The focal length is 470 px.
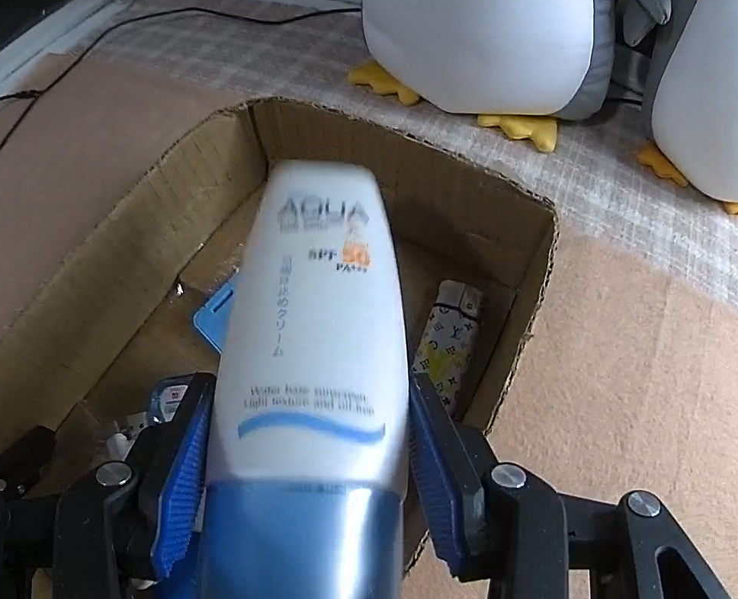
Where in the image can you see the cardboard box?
[534, 283]

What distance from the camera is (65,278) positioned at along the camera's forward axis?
16.7 centimetres

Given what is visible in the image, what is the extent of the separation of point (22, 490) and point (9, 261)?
0.17 meters

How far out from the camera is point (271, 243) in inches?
4.82

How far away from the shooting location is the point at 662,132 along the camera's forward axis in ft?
0.83

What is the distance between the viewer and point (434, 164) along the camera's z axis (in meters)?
0.20

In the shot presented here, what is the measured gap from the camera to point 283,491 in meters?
0.09

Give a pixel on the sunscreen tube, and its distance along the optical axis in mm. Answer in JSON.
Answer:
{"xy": [314, 342], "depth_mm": 105}

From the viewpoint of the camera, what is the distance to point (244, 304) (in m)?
0.12

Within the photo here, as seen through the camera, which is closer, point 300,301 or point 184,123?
point 300,301

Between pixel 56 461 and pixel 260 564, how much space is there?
0.16 metres

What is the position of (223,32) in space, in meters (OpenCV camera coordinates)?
(-0.130, -0.247, 0.370)

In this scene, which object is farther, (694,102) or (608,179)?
(608,179)

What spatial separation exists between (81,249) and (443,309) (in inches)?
6.26

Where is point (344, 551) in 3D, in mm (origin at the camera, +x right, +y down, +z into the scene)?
(-4, 50, 84)

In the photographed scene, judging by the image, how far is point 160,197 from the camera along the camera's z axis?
20.0 centimetres

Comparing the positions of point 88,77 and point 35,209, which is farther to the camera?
point 88,77

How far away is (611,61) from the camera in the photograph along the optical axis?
9.78 inches
